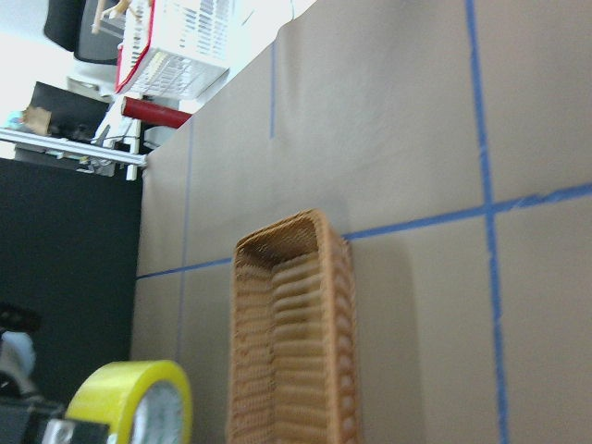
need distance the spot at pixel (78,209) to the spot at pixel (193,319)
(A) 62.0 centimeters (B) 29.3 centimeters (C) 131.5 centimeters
A

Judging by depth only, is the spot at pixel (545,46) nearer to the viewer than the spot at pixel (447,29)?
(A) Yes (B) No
A

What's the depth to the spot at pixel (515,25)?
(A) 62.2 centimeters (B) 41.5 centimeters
B

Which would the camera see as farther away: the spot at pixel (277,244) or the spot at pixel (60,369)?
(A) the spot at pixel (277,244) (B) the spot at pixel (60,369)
B

